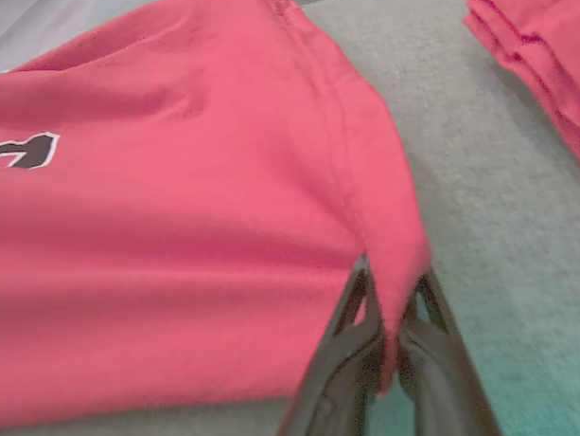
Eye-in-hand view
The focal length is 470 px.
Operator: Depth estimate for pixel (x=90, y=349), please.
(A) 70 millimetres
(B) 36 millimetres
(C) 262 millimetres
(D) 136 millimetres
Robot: (D)
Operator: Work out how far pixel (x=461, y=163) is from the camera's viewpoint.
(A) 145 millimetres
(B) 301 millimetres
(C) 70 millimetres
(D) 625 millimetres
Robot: (A)
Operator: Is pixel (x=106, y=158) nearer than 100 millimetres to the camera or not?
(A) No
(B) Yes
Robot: (A)
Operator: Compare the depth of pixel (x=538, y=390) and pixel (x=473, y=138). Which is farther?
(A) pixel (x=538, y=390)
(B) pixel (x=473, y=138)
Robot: (B)
